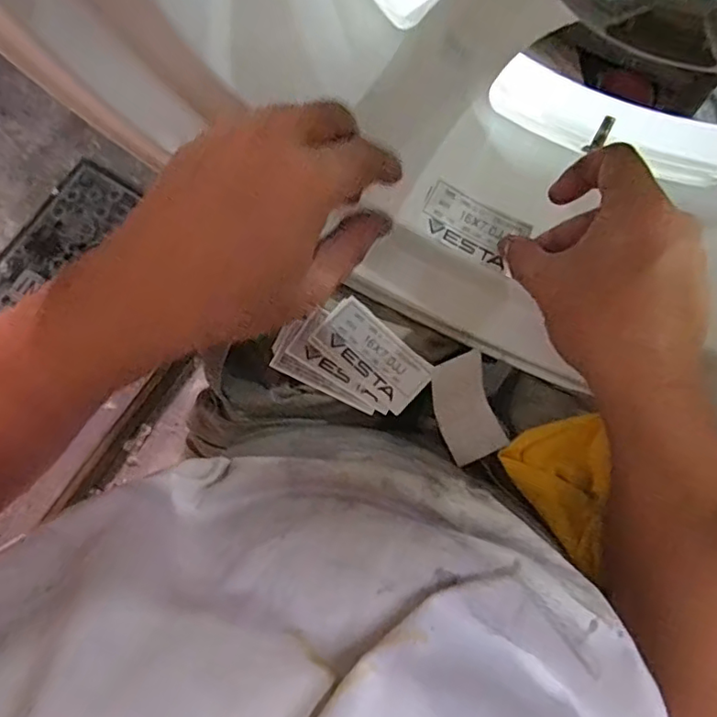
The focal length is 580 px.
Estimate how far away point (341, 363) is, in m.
0.365
